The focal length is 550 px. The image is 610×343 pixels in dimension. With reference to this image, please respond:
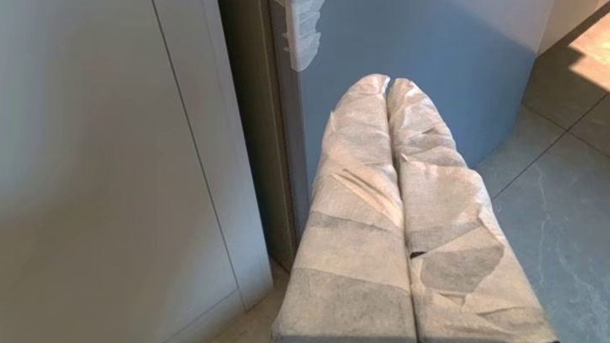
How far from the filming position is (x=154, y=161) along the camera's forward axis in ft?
2.099

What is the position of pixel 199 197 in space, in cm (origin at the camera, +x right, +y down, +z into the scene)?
(-13.7, 3.2, 73.8)

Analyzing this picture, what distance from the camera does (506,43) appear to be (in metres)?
0.937

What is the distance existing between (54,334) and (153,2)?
1.454 feet

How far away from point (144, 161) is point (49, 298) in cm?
19.7

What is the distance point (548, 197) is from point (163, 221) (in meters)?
0.852

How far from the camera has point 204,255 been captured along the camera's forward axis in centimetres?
83.4

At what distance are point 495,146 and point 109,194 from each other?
0.893m

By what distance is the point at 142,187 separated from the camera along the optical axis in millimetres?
653

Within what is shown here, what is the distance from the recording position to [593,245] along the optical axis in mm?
1115

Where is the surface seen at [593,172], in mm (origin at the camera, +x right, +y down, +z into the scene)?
(650, 3, 1223)

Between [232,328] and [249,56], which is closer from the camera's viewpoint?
[249,56]

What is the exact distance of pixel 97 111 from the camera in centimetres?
54.3

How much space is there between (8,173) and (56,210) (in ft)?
0.254

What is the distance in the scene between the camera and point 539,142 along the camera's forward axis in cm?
128.5

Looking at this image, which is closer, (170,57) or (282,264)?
(170,57)

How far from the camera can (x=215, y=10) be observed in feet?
1.854

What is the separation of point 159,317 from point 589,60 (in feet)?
4.122

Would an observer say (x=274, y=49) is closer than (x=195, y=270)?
Yes

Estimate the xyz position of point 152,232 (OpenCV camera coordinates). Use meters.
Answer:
(-0.192, 0.075, 0.718)

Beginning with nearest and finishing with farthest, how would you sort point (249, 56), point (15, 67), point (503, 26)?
point (15, 67) < point (249, 56) < point (503, 26)

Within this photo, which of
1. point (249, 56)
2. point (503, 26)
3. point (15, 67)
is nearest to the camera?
point (15, 67)

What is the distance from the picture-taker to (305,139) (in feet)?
2.234
